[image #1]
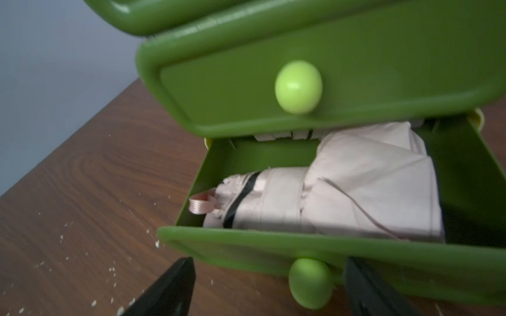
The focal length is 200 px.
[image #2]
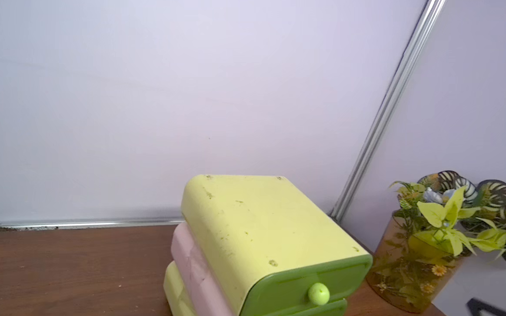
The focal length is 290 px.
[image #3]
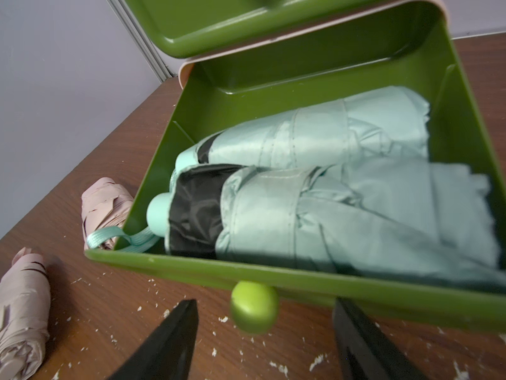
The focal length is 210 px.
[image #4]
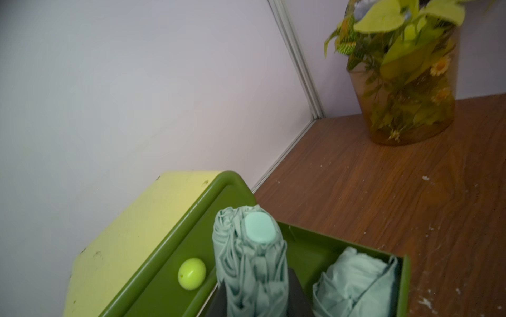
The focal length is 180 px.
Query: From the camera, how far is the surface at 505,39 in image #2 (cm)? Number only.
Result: 70.3
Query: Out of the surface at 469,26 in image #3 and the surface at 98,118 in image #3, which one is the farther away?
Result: surface at 98,118 in image #3
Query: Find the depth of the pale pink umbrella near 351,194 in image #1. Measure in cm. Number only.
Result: 10.5
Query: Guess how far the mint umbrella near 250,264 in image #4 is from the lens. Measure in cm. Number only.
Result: 7.6
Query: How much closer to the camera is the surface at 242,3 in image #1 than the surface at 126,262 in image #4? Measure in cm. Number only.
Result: 7.6
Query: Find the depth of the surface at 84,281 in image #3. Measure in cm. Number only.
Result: 28.6
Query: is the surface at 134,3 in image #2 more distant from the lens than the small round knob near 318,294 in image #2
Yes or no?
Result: Yes
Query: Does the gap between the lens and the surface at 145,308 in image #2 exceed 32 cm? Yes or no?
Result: Yes
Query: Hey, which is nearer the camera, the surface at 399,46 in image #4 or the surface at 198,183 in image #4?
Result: surface at 198,183 in image #4
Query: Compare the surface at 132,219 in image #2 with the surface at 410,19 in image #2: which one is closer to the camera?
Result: surface at 132,219 in image #2
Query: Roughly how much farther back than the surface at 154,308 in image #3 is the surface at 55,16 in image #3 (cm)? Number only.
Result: 27.1
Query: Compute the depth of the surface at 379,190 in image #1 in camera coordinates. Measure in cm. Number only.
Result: 10.1
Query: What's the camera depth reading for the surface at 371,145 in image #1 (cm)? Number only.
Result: 11.2
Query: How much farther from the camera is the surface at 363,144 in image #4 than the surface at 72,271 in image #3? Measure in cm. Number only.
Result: 13.4
